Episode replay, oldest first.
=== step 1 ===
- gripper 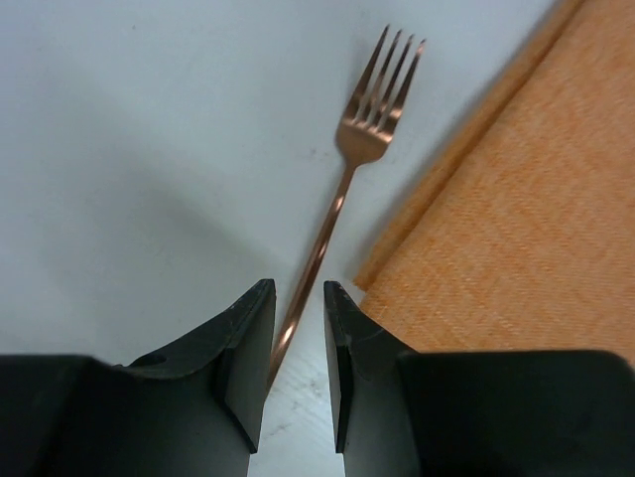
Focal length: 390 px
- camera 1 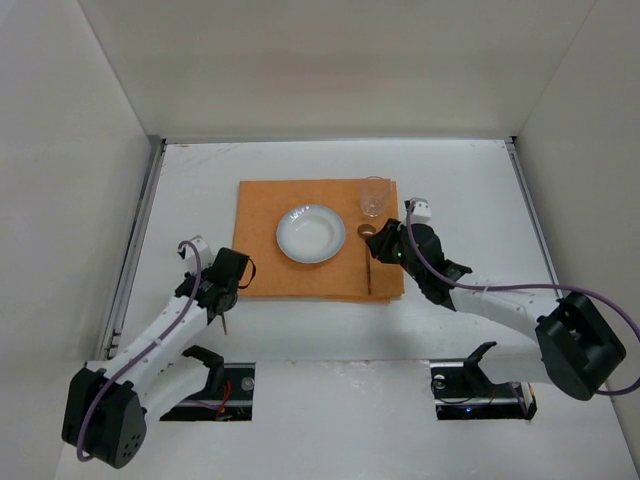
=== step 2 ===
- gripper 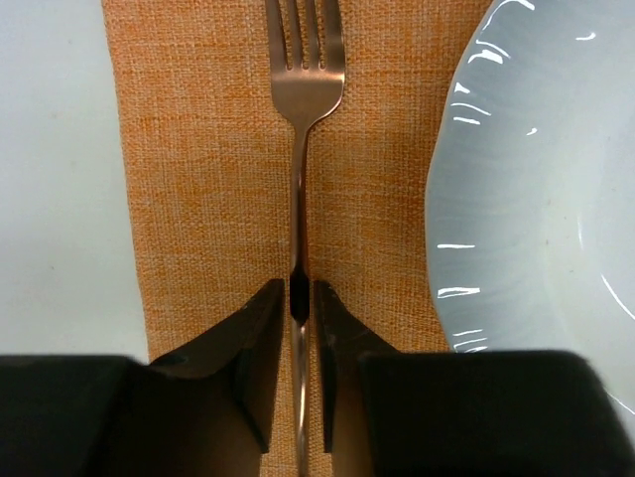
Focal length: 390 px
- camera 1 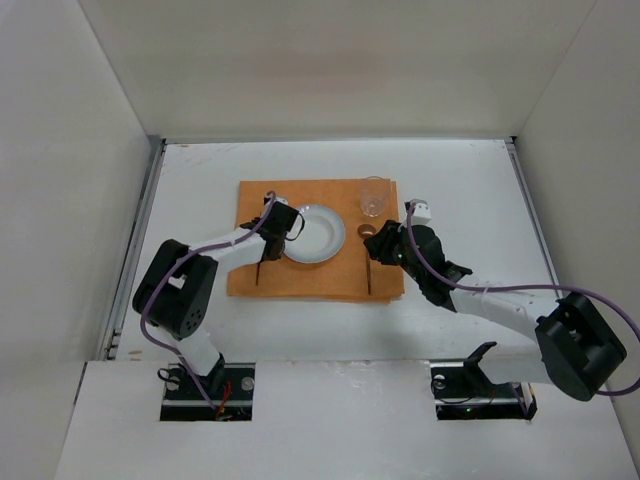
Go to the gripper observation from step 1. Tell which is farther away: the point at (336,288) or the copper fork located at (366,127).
The copper fork located at (366,127)
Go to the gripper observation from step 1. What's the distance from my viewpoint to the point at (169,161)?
7.7 inches
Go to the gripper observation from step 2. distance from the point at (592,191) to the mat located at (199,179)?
5.1 inches
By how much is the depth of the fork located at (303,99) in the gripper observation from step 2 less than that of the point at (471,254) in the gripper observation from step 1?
1.7 inches
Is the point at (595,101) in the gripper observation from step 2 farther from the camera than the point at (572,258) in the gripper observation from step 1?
No
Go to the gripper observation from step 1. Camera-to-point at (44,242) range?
7.9 inches
